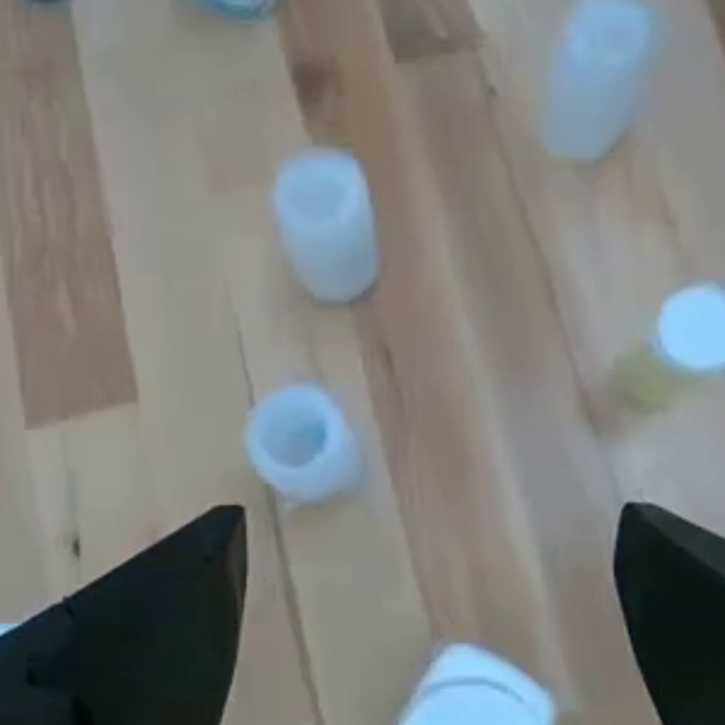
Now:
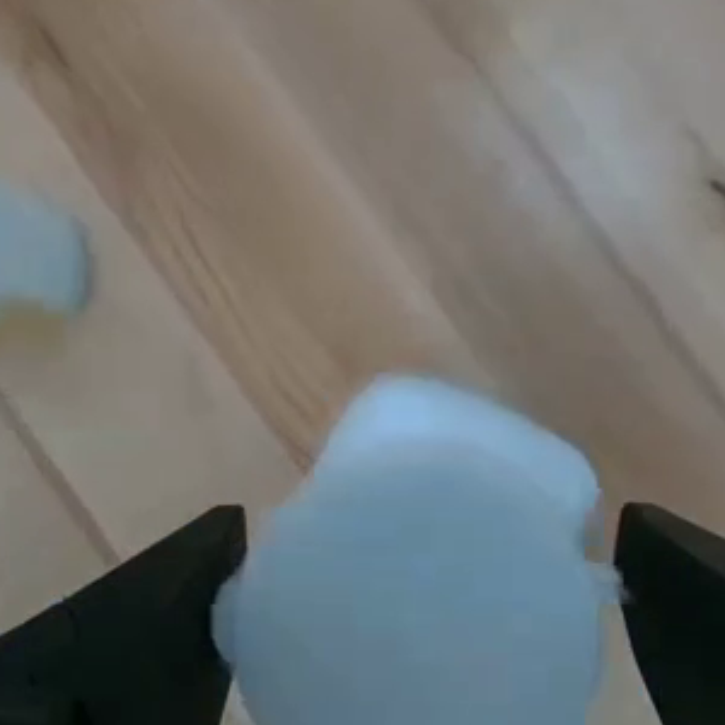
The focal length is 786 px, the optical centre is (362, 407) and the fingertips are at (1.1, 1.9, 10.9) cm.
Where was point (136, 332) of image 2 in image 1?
[373, 523]
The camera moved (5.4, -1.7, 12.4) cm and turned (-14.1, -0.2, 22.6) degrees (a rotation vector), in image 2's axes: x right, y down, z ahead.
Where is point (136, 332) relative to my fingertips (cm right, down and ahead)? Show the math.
In image 1: (373, 523)
Lens distortion: small
Without the rotation = (373, 523) rotated by (14.1, 0.2, -22.6) degrees = (381, 320)
Parallax in x = 381 − 136 = 245 px
Pixels from centre = 381 − 362 = 19 px
Depth = (focal length × move right − pixels from centre × move ahead) / parallax = (786 × 5.4 − 19 × 12.4) / 245 = (4244.4 − 235.6) / 245 = 4008.8 / 245 = 16.4 cm
Right of the camera = (x − centre x) × depth / focal length = (136 − 362) × 16.4 / 786 = -4.7 cm
Down from the camera = (y − centre y) × depth / focal length = (332 − 407) × 16.4 / 786 = -1.6 cm
Offset = (right, down, depth) − fingertips = (-4.7, -1.6, 16.4) − (1.1, 1.9, 10.9) = (-5.8, -3.5, 5.5) cm
If I closed now, would that point be between the fingertips? no
